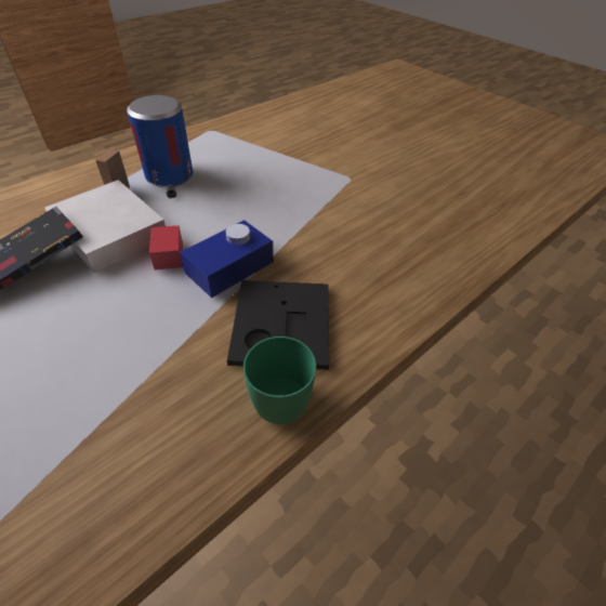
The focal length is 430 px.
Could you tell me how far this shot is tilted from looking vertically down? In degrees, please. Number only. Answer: 43
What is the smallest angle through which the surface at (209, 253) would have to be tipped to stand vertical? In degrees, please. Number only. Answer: 90
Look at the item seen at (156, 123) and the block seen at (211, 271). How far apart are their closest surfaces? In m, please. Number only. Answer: 0.169
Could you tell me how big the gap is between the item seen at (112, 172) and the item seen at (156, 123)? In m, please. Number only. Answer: 0.026
